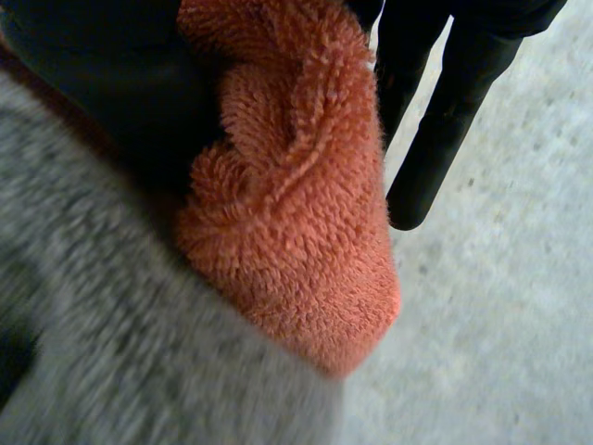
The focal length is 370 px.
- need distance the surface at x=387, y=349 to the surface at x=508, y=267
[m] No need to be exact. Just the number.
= 0.20
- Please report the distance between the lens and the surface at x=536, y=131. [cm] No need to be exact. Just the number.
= 52
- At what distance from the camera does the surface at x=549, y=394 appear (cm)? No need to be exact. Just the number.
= 48
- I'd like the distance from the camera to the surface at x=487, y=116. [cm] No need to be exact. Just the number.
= 53
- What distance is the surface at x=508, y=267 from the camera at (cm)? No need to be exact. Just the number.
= 50
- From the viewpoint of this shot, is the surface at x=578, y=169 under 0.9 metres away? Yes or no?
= yes
